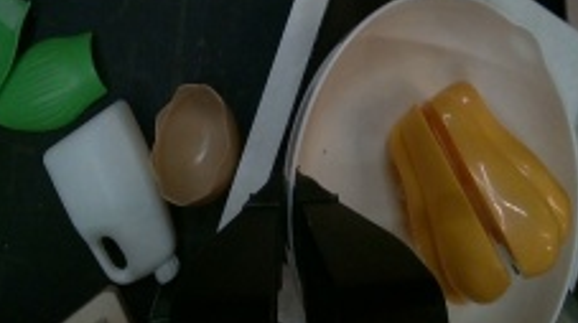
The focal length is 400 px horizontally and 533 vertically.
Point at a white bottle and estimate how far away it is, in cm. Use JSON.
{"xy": [115, 197], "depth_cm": 16.8}
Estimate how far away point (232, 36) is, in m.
0.19
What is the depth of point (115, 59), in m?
0.18
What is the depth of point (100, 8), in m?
0.18
